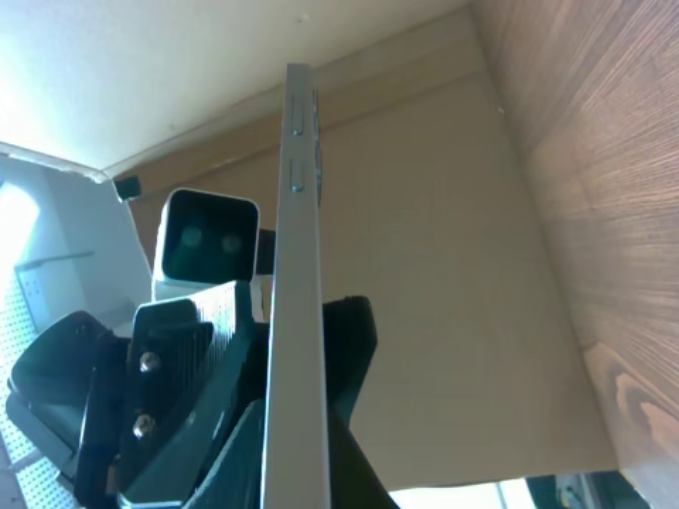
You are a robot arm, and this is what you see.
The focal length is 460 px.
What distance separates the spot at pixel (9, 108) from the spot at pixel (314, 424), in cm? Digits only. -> 70.8
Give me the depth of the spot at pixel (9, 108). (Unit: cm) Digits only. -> 57.0
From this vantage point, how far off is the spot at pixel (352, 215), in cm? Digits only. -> 79.3
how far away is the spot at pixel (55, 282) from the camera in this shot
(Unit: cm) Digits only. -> 192.9
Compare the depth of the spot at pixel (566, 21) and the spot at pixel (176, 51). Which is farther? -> spot at pixel (176, 51)
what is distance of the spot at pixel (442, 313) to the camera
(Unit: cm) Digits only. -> 77.5
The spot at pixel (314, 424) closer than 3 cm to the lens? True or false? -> False
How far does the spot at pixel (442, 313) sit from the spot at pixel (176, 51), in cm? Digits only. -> 56.3
